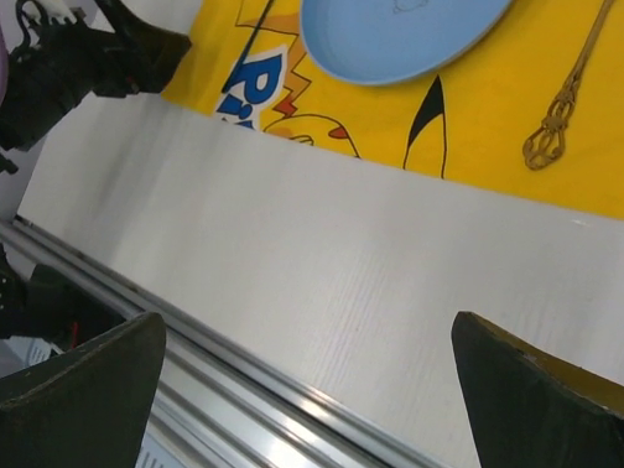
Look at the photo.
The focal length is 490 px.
Which of the spoon near (544,147) or the blue plate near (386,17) is nearest the gripper's fingertips? Answer in a sentence.
Closer one's the spoon.
